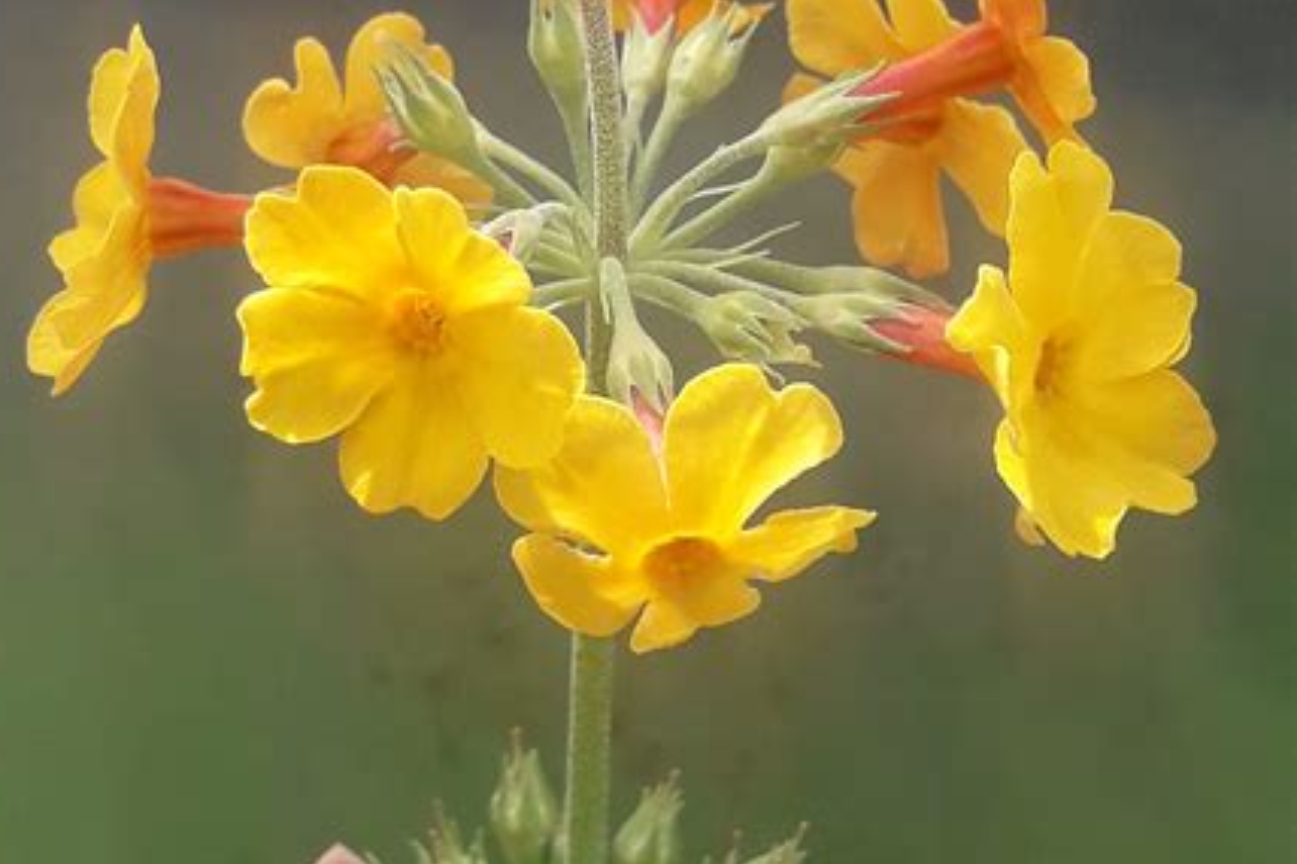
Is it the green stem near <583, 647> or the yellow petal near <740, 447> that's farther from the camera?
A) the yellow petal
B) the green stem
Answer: B
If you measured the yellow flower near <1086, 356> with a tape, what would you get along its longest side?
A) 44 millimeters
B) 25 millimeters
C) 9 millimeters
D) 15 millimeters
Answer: B
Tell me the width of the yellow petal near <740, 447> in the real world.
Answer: 10 millimeters
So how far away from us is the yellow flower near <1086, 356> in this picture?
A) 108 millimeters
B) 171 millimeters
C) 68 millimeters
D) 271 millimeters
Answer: B
